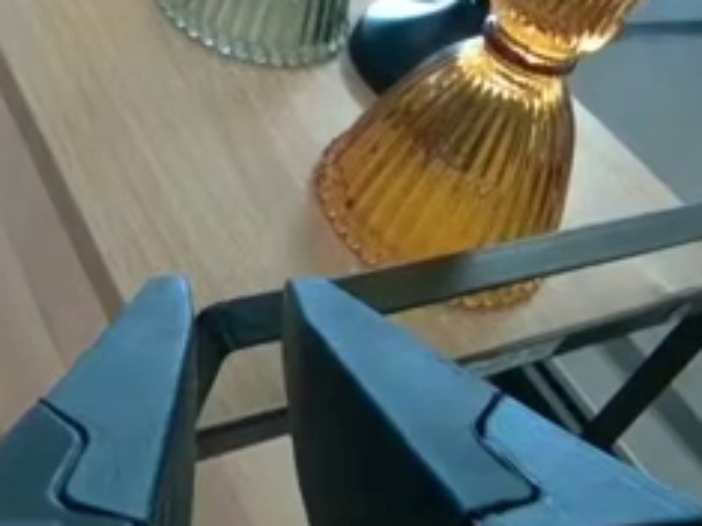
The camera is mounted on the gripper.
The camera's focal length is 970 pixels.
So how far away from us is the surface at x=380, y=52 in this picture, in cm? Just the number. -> 31.7
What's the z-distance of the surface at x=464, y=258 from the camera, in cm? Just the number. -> 22.2
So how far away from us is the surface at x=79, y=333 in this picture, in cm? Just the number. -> 38.6
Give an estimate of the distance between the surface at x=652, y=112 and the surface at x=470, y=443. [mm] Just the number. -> 2575
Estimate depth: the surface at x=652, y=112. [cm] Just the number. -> 251.6
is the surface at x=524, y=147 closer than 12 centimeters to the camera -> No
